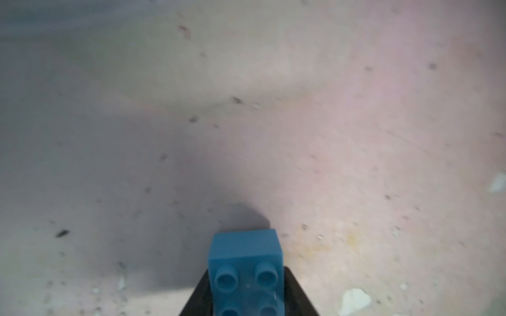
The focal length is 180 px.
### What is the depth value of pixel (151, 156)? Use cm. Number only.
8.4

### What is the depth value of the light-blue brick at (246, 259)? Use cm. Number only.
7.3

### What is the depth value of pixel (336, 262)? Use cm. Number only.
9.9

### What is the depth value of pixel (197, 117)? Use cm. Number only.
8.2

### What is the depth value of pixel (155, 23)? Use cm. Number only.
7.4

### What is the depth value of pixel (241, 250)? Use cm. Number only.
7.7

